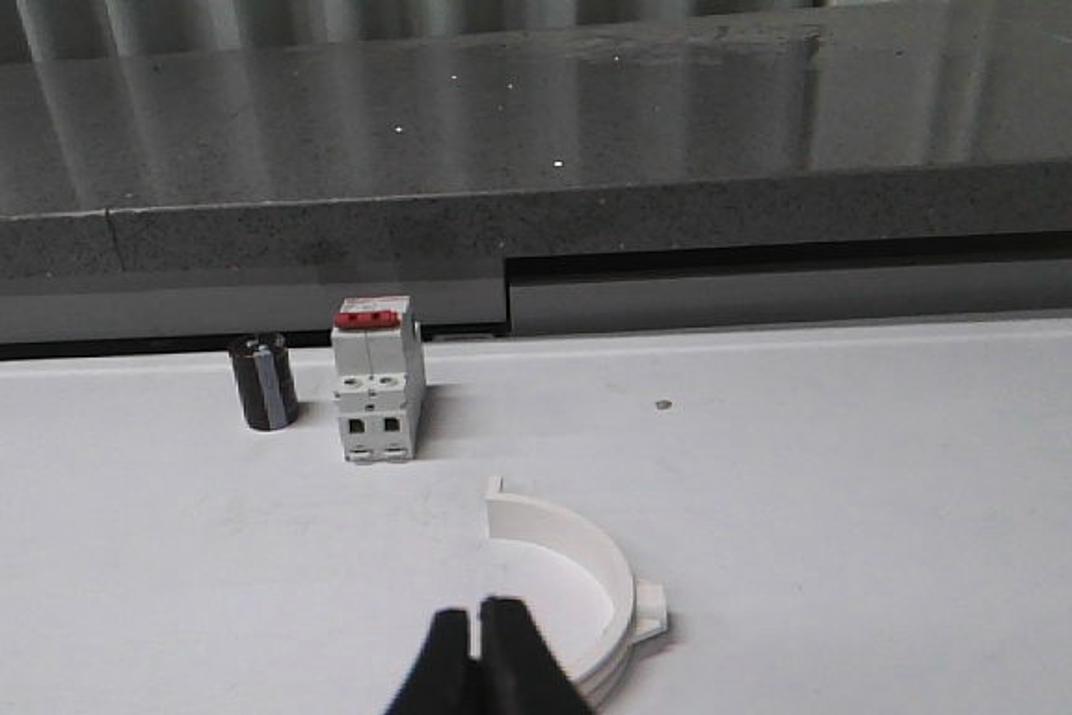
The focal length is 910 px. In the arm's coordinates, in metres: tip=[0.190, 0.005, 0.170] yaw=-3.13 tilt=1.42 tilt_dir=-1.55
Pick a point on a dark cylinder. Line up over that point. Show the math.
Dark cylinder: at (259, 354)
Spot straight below the gripper: below the image
Error right in the image ≈ -0.126 m
Error up in the image ≈ 0.352 m
Image right, in the arm's axes = (cos(yaw), sin(yaw)) = (cos(-3.13), sin(-3.13)) = (-1.000, -0.012)
Image up, in the arm's axes = (-sin(yaw), cos(yaw)) = (0.012, -1.000)
Move = error right × image right + error up × image up = -0.126 × (-1.000, -0.012) + 0.352 × (0.012, -1.000) = (0.130, -0.350) m
Target = tip + move = (0.190, 0.005) + (0.130, -0.350) = (0.320, -0.345) m
Distance to move = √(0.130² + (-0.350)²) = 0.373 m
Lined up to begin with (within 0.02 m)? 0.373 ≥ 0.02, so no
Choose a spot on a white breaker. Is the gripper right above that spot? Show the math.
White breaker: at (375, 334)
Spot straight below the gripper: below the image
Error right in the image ≈ -0.059 m
Error up in the image ≈ 0.325 m
Image right, in the arm's axes = (cos(yaw), sin(yaw)) = (cos(-3.13), sin(-3.13)) = (-1.000, -0.012)
Image up, in the arm's axes = (-sin(yaw), cos(yaw)) = (0.012, -1.000)
Move = error right × image right + error up × image up = -0.059 × (-1.000, -0.012) + 0.325 × (0.012, -1.000) = (0.063, -0.324) m
Target = tip + move = (0.190, 0.005) + (0.063, -0.324) = (0.253, -0.319) m
Distance to move = √(0.063² + (-0.324)²) = 0.330 m
Lined up (within 0.02 m)? 0.330 ≥ 0.02, so no
